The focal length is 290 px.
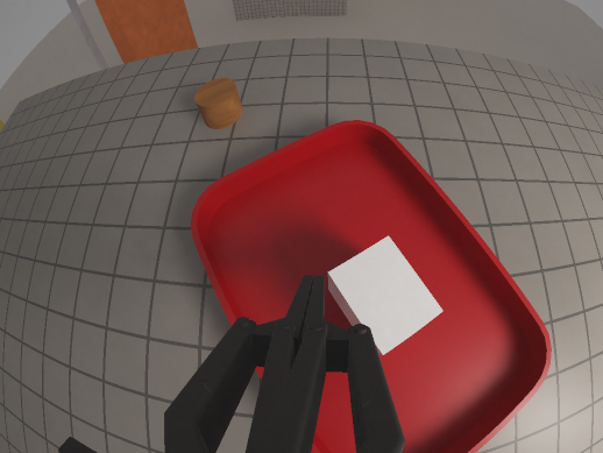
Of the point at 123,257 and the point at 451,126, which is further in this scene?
the point at 451,126

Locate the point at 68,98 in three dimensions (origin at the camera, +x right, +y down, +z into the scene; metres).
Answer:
(-0.400, -0.194, 0.340)

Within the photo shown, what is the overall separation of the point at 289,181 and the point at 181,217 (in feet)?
0.318

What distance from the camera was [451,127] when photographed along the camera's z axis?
24.8 centimetres

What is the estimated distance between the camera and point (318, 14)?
161.5 cm

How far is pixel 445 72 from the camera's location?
28.4 cm

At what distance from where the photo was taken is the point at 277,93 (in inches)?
11.09

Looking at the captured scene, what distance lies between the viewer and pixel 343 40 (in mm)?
320

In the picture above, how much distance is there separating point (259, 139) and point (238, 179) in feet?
0.201

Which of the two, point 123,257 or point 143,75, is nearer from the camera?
point 123,257

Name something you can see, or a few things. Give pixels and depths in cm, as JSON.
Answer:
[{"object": "tray", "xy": [339, 218], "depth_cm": 21.6}, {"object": "block", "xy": [383, 295], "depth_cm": 14.4}, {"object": "cylinder", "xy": [219, 103], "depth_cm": 24.0}]

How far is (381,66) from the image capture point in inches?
11.47

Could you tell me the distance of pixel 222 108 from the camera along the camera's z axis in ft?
0.807

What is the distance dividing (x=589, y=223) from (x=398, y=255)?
242 millimetres

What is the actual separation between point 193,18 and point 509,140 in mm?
2470

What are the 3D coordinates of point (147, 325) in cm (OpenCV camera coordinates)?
(-12.2, 7.8, 19.7)

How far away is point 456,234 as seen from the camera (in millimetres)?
194
